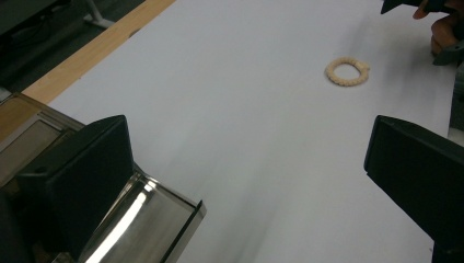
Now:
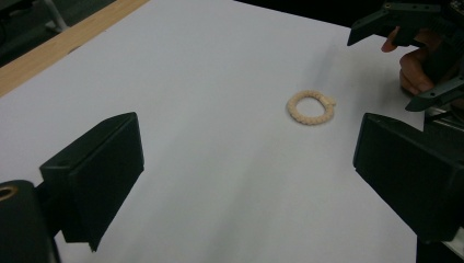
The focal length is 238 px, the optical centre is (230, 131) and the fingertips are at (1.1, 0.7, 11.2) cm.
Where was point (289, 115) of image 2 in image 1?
[328, 78]
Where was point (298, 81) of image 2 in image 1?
[334, 50]
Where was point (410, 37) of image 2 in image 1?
[441, 4]
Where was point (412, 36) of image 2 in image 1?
[442, 3]
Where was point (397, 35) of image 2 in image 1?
[428, 3]
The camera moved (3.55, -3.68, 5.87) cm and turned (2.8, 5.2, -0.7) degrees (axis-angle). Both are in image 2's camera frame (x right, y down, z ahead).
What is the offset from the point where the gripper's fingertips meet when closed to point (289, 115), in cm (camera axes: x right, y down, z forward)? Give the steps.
In image 1: (328, 78)
Lens distortion: small
Without the rotation = (328, 78) rotated by (-2.8, -5.2, 0.7) degrees = (303, 93)
Disparity in y = 93 − 115 = -22 px
Pixels from centre = 93 − 131 = -38 px
Depth = (focal length × move down − pixels from centre × move ahead) / disparity = (238 × (-3.68) − (-38) × 5.87) / (-22) = (-875.84 − (-223.06)) / (-22) = -652.78 / (-22) = 29.7 cm
Right of the camera = (x − centre x) × depth / focal length = (289 − 230) × 29.7 / 238 = 7.4 cm
Down from the camera = (y − centre y) × depth / focal length = (115 − 131) × 29.7 / 238 = -2.0 cm
From the fingertips = (right, down, depth) − fingertips = (7.4, -2.0, 29.7) − (1.1, 0.7, 11.2) = (6.3, -2.7, 18.5) cm
Would closing now pinch that exact spot? no
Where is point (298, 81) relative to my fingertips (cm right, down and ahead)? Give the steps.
In image 1: (334, 50)
Lens distortion: small
Without the rotation = (334, 50) rotated by (-2.8, -5.2, 0.7) degrees = (309, 66)
Disparity in y = 66 − 81 = -15 px
Pixels from centre = 66 − 131 = -65 px
Depth = (focal length × move down − pixels from centre × move ahead) / disparity = (238 × (-3.68) − (-65) × 5.87) / (-15) = (-875.84 − (-381.55)) / (-15) = -494.29 / (-15) = 33.0 cm
Right of the camera = (x − centre x) × depth / focal length = (298 − 230) × 33.0 / 238 = 9.4 cm
Down from the camera = (y − centre y) × depth / focal length = (81 − 131) × 33.0 / 238 = -6.9 cm
From the fingertips = (right, down, depth) − fingertips = (9.4, -6.9, 33.0) − (1.1, 0.7, 11.2) = (8.3, -7.6, 21.8) cm
Would closing now pinch that exact spot? no
